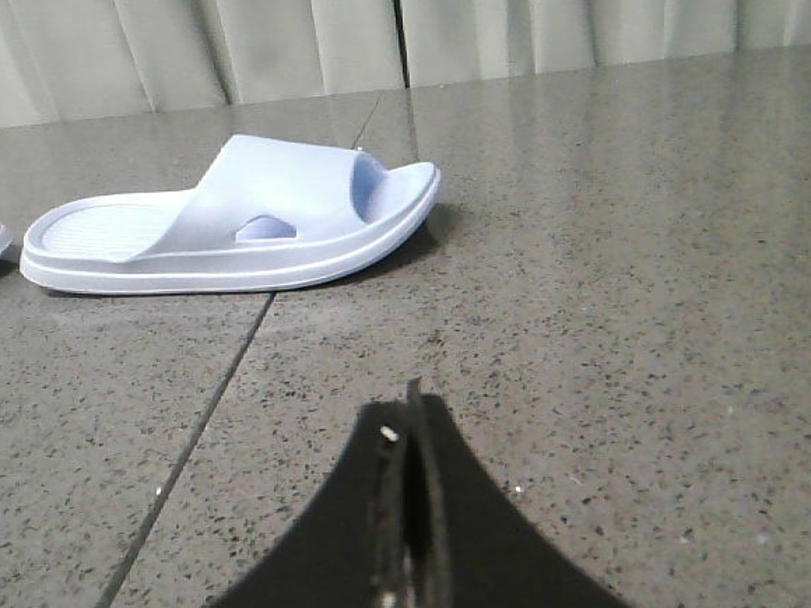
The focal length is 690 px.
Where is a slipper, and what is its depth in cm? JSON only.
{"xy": [281, 214], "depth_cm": 34.7}
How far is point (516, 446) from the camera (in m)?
0.230
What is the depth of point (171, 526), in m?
0.220
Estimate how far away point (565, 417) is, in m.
0.239
